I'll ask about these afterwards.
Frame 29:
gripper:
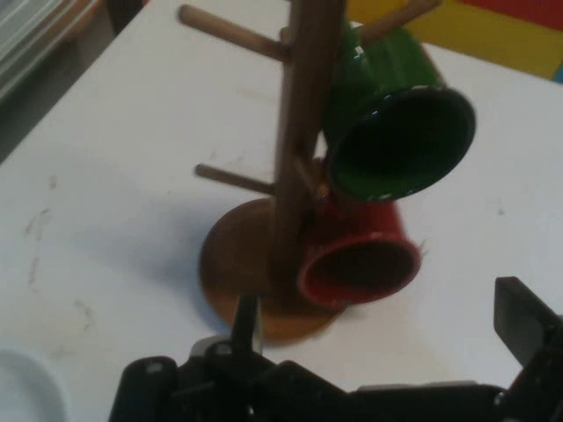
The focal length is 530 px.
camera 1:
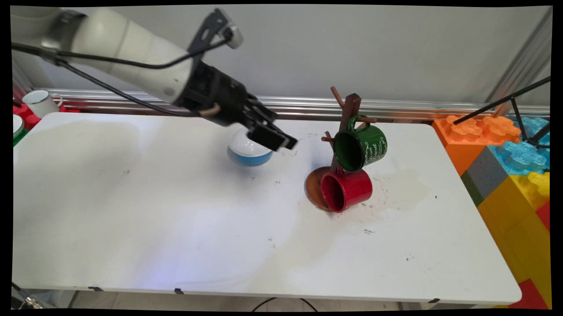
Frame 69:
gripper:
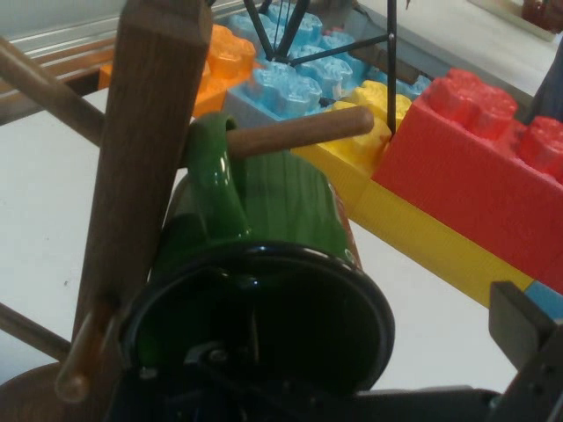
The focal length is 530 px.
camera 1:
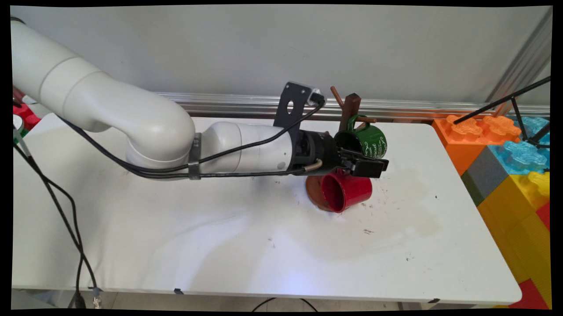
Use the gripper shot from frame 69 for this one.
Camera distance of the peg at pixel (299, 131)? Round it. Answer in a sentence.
The range from the camera to the peg at pixel (299, 131) is 0.16 metres.

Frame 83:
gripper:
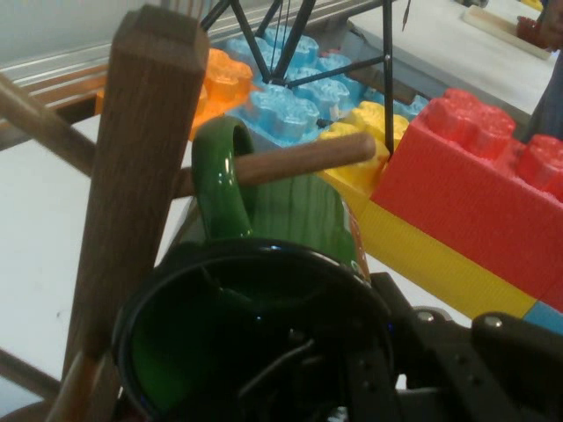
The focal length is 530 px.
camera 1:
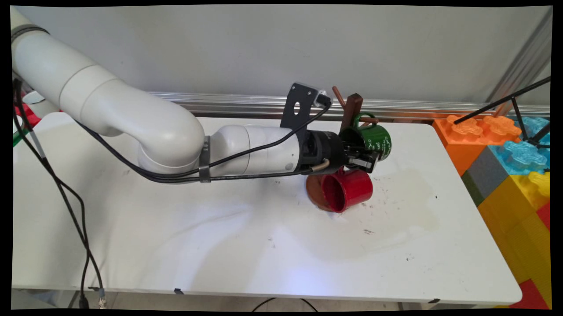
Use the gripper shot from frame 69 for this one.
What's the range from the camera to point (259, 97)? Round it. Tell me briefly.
Point (259, 97) lies at roughly 0.96 metres from the camera.

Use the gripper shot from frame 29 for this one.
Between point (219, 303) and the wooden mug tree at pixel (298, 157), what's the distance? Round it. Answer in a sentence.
A straight line from point (219, 303) to the wooden mug tree at pixel (298, 157) would be 0.20 metres long.

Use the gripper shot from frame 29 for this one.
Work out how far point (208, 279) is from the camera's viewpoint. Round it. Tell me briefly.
Point (208, 279) has a depth from the camera of 0.49 metres.

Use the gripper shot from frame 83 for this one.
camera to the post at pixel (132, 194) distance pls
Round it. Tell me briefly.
The post at pixel (132, 194) sits 0.15 metres from the camera.

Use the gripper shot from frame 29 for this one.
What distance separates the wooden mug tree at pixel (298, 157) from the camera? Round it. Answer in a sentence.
The depth of the wooden mug tree at pixel (298, 157) is 0.33 metres.

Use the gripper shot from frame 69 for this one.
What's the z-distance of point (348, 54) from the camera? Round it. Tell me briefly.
Point (348, 54) sits 1.19 metres from the camera.

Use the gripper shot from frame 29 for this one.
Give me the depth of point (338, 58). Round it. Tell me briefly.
The photo places point (338, 58) at a depth of 0.29 metres.

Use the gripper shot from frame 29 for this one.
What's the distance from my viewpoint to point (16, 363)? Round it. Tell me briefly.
Point (16, 363) is at a depth of 0.40 metres.

